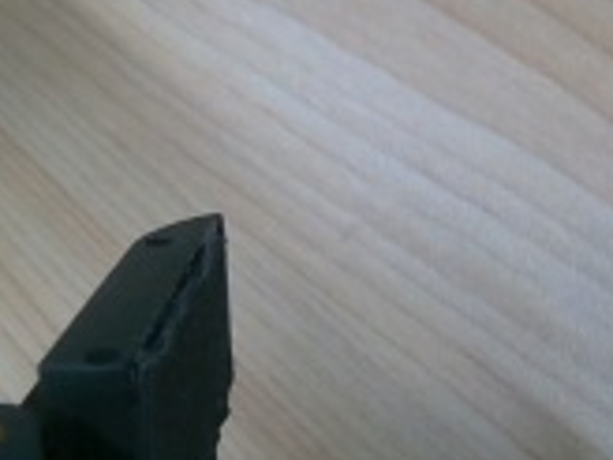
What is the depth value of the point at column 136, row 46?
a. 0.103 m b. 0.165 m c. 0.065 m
b.
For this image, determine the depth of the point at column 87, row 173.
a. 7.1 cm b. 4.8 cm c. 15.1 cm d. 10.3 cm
c.
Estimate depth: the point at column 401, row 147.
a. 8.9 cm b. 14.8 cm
b.
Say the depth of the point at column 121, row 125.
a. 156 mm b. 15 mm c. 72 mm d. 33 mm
a.
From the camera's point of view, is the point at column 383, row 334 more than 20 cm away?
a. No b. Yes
a.
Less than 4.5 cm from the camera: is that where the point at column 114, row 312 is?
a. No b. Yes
a.
